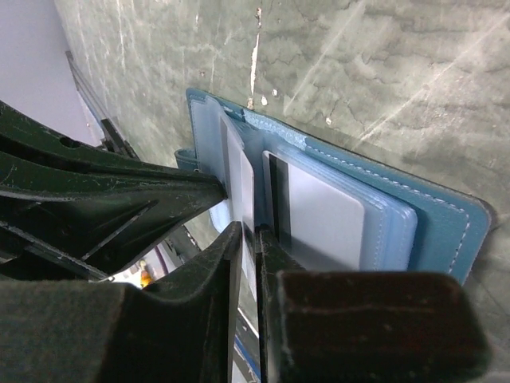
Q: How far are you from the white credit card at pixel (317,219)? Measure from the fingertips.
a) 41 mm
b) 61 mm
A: a)
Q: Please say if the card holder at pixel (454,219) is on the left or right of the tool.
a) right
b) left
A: a)
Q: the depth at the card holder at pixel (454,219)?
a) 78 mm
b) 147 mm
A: a)
